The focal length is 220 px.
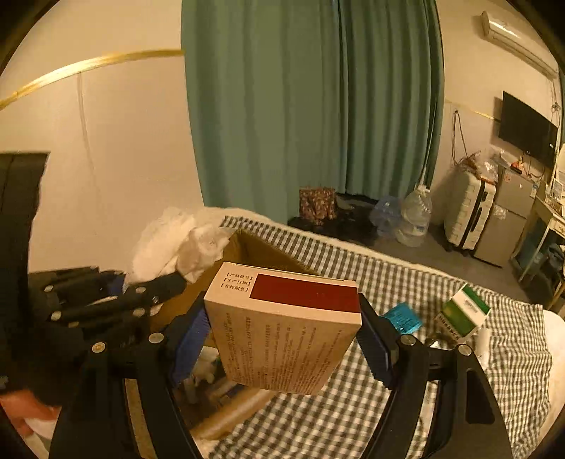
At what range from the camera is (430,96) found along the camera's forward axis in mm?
1188

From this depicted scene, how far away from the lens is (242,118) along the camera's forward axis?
793 millimetres

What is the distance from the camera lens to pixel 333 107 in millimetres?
1553

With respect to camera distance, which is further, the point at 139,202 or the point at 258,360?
the point at 139,202

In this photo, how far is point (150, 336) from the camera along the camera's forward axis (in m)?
0.068

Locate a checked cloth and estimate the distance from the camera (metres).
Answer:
(370, 282), 0.442 metres

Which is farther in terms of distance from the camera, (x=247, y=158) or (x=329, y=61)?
(x=329, y=61)

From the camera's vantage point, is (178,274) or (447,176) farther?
(447,176)

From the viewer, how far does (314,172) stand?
164.5 centimetres

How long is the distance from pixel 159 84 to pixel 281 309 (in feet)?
2.063

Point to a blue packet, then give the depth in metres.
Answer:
(403, 317), 0.360 metres

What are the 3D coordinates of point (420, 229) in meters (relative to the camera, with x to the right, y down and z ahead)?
(0.982, -0.054, 1.331)

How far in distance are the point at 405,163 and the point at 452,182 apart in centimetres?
47.1

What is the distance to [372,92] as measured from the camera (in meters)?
1.458

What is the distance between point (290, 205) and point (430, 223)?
1.316 metres

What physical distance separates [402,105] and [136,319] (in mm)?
2055

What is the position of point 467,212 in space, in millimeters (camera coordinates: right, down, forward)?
(1338, -175, 1144)

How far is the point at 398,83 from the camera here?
1.291 meters

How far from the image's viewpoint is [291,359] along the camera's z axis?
0.100 metres
